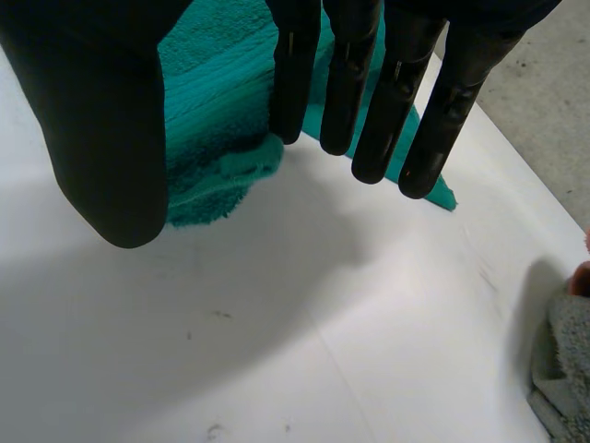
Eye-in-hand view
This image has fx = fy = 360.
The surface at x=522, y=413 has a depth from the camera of 18 centimeters.
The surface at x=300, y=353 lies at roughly 13 centimeters from the camera.
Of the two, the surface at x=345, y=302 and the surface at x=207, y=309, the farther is the surface at x=345, y=302.
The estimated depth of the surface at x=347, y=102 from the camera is 14 centimeters.
